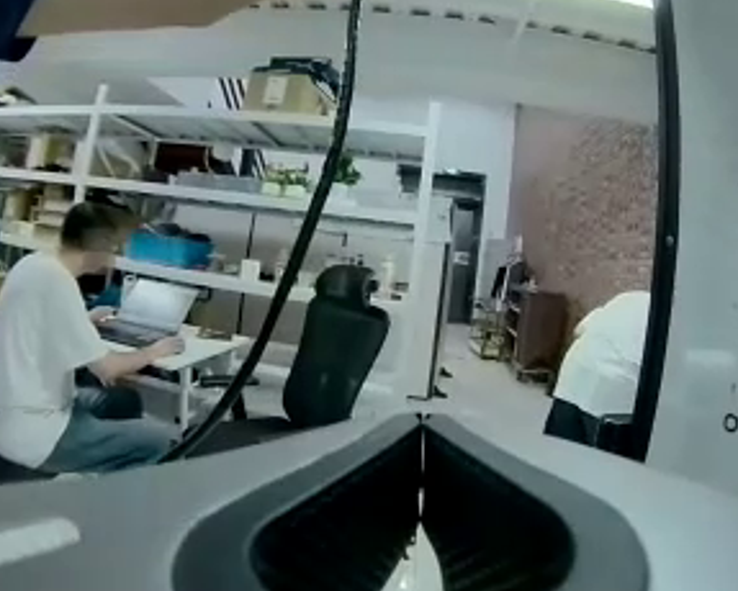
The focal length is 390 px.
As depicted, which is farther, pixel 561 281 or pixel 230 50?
pixel 561 281

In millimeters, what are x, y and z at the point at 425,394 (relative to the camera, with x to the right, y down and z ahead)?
(496, 901, 3497)

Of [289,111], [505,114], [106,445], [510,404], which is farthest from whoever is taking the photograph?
[505,114]

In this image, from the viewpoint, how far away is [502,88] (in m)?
2.315

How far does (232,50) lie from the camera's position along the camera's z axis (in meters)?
2.523

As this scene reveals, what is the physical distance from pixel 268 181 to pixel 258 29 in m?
1.462

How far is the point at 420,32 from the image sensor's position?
2.256 m

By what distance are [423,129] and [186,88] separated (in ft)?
9.559

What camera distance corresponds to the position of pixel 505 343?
5003 millimetres

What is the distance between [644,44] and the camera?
1.918 m

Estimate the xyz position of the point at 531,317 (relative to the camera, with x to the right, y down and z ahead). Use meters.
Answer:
(1.772, 0.276, 4.091)

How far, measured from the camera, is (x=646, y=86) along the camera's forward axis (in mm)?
2037

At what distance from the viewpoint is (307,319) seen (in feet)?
5.618

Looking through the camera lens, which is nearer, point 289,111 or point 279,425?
point 279,425

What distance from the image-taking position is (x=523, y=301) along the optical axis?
13.601 feet

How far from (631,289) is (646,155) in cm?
109.0

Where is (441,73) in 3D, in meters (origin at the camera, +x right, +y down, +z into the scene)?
(0.461, -1.485, 2.305)

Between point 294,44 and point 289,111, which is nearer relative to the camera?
point 289,111

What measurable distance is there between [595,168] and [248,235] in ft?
11.128

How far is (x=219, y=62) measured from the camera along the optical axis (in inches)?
102.09

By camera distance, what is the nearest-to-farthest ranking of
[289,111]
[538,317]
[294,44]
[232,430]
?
[232,430] → [289,111] → [294,44] → [538,317]

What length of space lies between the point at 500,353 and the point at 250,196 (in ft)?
13.765

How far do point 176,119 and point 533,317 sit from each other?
149.78 inches
